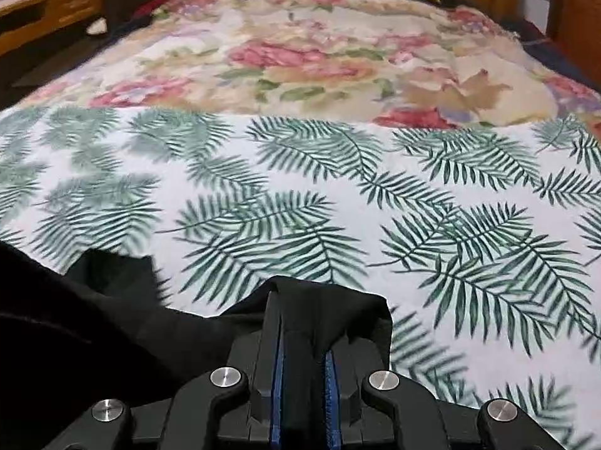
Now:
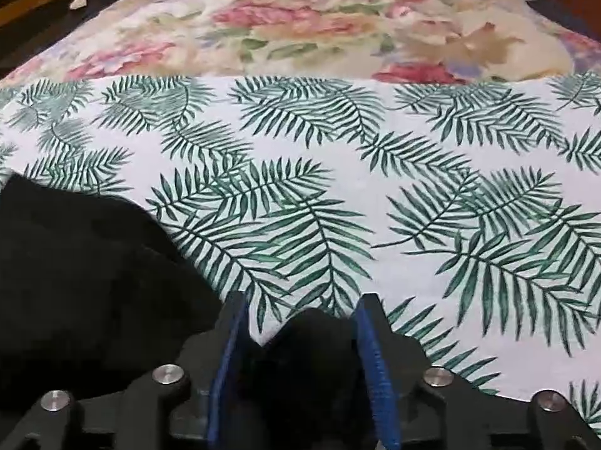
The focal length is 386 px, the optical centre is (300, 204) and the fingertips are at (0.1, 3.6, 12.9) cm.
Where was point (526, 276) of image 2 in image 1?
[494, 292]
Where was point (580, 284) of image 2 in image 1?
[542, 299]
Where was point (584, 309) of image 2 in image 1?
[544, 319]
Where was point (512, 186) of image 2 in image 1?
[488, 219]
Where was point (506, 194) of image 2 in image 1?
[483, 225]
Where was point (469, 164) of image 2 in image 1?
[453, 200]
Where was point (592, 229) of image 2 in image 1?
[557, 254]
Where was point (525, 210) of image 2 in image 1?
[498, 239]
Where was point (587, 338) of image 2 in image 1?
[546, 343]
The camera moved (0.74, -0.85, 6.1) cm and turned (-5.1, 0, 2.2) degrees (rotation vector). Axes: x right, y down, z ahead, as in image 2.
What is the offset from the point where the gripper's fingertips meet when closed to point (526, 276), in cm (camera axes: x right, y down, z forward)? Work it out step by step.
Same point in image 1: (494, 292)
Lens distortion: too large to triangulate
Depth by eye ≈ 23.1 cm
Right of the camera ≈ 15.6 cm
Down from the camera ≈ 5.0 cm
Offset = (right, down, depth) - fingertips = (15.6, 5.0, 23.1) - (0.1, 3.6, 12.9) = (15.5, 1.4, 10.2) cm
Between the fingers? no
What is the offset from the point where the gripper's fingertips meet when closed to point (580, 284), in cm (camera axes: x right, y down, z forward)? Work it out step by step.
Same point in image 1: (542, 299)
Lens distortion: too large to triangulate
Depth by eye ≈ 21.4 cm
Right of the camera ≈ 19.7 cm
Down from the camera ≈ 5.6 cm
Offset = (right, down, depth) - fingertips = (19.7, 5.6, 21.4) - (0.1, 3.6, 12.9) = (19.6, 2.0, 8.5) cm
Between the fingers? no
